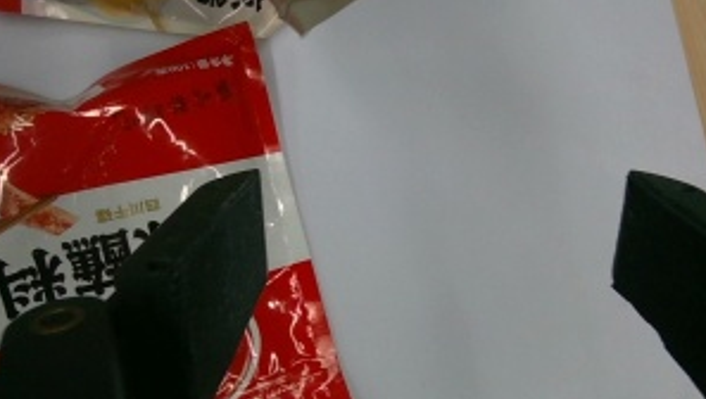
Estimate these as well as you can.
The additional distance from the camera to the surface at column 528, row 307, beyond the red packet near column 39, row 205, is 87 millimeters.
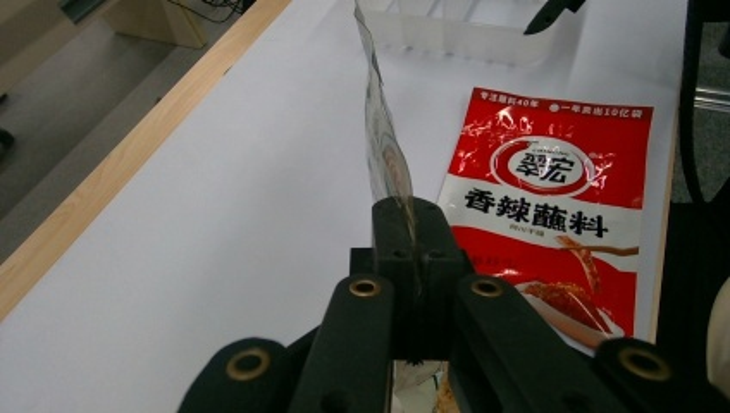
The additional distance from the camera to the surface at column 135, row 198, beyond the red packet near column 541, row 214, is 89 millimeters.
